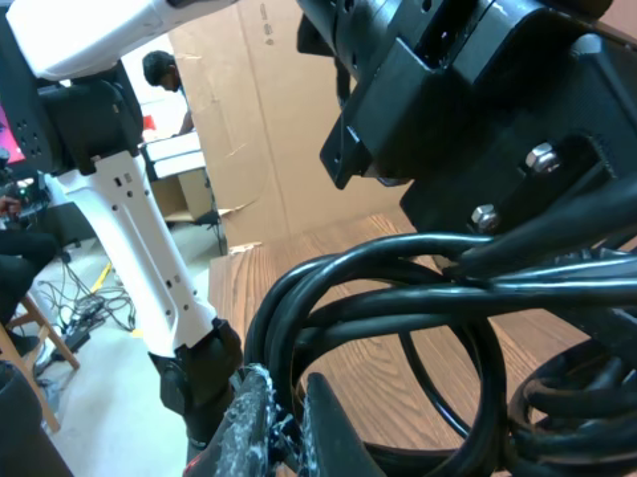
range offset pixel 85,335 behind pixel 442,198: 239 centimeters
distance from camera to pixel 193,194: 283 centimeters
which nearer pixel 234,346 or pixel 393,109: Pixel 393,109
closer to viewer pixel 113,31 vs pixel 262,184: Pixel 113,31
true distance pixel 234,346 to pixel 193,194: 252 centimeters
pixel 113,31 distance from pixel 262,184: 73 centimeters
